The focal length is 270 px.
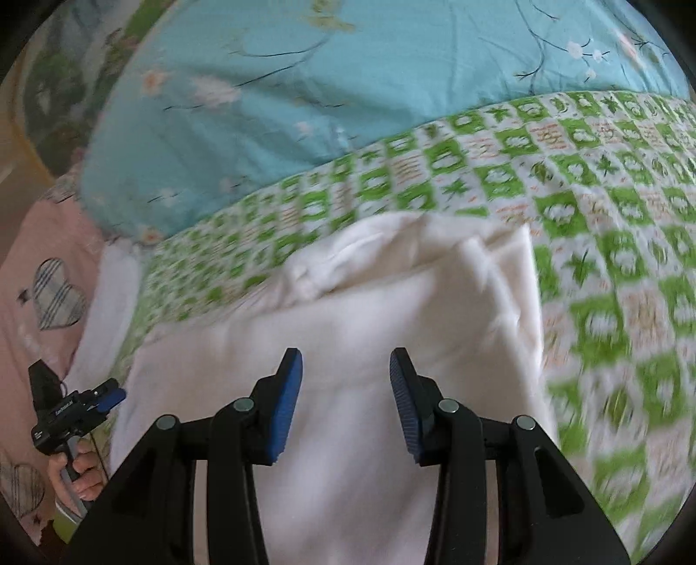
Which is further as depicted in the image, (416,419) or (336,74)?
(336,74)

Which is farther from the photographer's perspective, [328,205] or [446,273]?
[328,205]

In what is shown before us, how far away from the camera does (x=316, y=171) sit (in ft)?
1.119

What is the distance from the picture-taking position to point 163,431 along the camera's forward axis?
6.2cm

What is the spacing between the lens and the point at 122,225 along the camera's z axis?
1.684 ft

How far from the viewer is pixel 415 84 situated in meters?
0.244

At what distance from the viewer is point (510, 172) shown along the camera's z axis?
193 millimetres

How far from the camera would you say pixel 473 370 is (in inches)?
5.92

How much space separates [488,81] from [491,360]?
1.026ft

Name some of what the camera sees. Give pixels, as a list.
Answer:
- garment [391, 314]

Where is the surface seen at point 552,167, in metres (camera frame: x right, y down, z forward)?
(0.186, -0.109, 0.168)

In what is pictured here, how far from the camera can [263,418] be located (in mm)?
76

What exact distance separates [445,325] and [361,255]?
90mm

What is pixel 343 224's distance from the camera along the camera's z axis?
0.286m

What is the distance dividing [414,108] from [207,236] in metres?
0.403

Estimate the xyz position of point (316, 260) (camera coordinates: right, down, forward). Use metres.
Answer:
(-0.024, -0.023, 0.226)

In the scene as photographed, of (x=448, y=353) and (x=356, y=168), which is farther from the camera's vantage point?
(x=356, y=168)

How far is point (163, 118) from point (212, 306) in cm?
32.5
